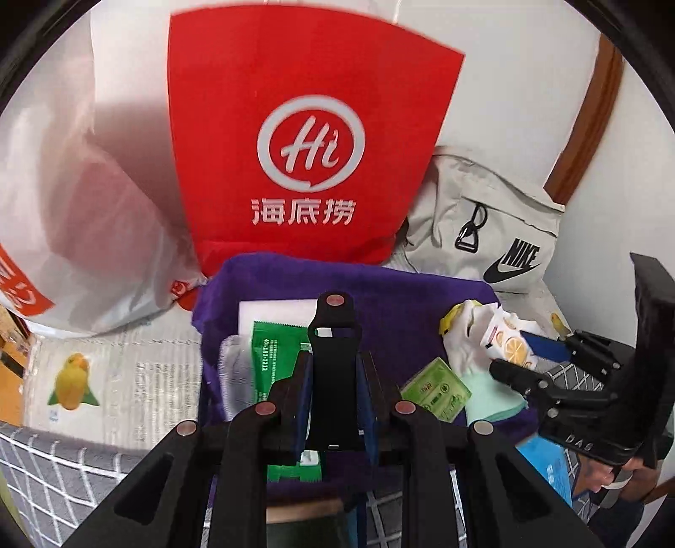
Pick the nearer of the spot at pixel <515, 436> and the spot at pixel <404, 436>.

It's the spot at pixel <404, 436>.

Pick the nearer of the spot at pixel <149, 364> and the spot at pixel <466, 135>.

It's the spot at pixel <149, 364>.

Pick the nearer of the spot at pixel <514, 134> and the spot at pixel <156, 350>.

It's the spot at pixel <156, 350>.

